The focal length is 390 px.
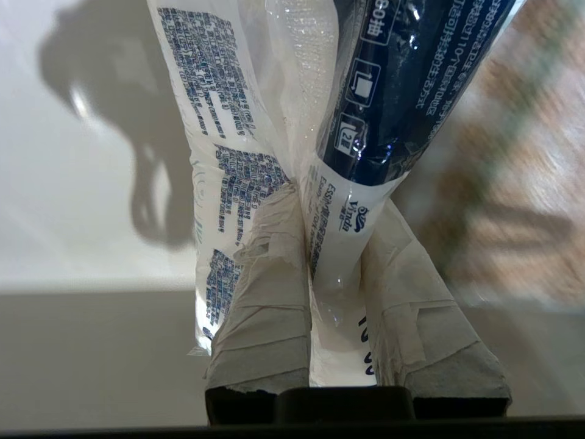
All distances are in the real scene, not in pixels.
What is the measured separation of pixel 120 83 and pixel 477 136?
0.434 feet

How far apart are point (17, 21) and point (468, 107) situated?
0.523ft

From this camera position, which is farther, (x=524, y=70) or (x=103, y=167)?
(x=103, y=167)

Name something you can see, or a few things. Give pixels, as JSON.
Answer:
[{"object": "white packet", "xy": [245, 122]}]

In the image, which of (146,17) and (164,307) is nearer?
(146,17)

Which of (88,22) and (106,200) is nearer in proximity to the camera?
(88,22)

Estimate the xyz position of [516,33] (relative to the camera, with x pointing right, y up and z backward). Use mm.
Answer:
(69, 57, -121)

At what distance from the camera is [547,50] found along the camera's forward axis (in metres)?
0.116

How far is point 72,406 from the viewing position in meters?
0.194

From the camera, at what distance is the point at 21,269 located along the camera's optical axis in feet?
0.744

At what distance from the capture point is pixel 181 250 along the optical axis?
206 mm

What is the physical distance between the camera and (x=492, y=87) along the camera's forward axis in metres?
0.132

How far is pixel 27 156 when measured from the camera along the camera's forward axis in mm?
173

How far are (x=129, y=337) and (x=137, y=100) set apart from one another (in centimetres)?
13.2

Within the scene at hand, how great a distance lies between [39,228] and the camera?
0.203 m

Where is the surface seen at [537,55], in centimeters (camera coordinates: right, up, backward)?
(7.4, 4.9, -11.8)

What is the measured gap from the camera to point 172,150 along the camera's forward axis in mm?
165
